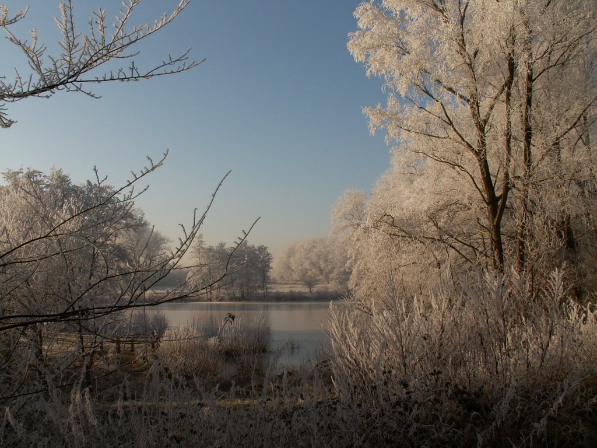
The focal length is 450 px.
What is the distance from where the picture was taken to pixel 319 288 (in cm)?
4453

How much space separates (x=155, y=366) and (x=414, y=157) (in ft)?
35.0

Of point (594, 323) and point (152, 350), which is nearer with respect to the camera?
point (594, 323)

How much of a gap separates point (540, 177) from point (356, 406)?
773 centimetres

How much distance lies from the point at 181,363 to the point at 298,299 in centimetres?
2900

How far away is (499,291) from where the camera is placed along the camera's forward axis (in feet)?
14.5

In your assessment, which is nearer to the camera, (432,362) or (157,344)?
(432,362)

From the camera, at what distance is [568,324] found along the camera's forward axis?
20.4 ft

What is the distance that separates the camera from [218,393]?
8242 millimetres

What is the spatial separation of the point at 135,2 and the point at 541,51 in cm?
952

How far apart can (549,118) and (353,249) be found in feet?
18.6

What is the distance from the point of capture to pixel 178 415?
12.6 feet

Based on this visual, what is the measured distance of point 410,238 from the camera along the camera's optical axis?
1102cm

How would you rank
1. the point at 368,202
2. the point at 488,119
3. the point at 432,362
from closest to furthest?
the point at 432,362
the point at 488,119
the point at 368,202

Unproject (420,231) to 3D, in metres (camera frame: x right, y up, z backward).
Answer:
(2.97, -0.19, -10.98)

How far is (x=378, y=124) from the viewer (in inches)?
419

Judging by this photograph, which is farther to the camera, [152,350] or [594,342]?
[152,350]

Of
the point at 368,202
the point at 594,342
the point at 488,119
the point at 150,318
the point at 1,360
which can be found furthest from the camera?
the point at 150,318

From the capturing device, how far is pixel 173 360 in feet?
33.5

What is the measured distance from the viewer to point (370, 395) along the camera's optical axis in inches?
170

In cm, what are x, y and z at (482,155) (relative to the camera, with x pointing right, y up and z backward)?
(389, 145, -949)

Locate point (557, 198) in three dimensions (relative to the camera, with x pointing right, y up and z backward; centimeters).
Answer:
(580, 58, -1005)

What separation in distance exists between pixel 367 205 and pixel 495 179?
3496 millimetres
